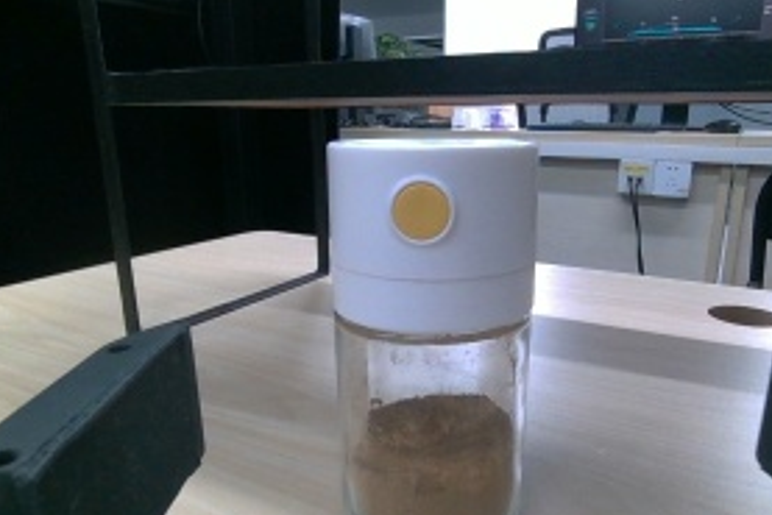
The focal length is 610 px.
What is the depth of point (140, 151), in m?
1.527
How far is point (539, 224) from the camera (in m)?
1.782
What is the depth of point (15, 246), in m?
1.298
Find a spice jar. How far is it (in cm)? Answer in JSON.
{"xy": [433, 199], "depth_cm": 15.0}
